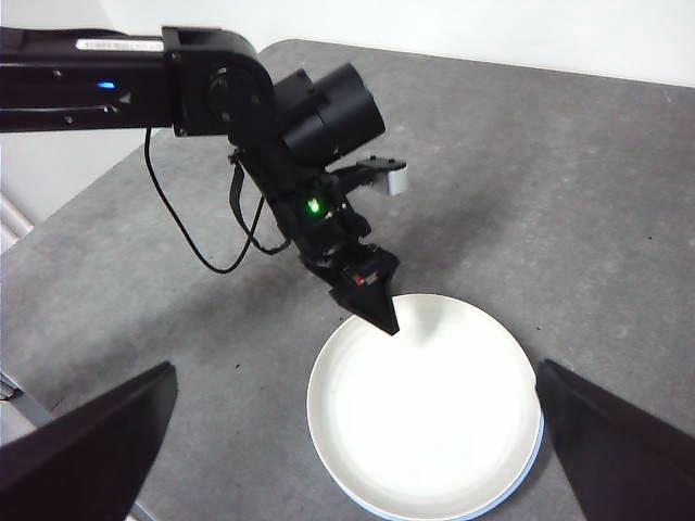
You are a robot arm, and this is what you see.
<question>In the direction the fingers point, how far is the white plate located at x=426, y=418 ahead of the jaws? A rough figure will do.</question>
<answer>0.26 m.</answer>
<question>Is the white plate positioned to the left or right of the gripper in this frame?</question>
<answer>Right.</answer>
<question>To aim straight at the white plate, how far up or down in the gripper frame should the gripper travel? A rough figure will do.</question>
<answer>Down 0.22 m.</answer>
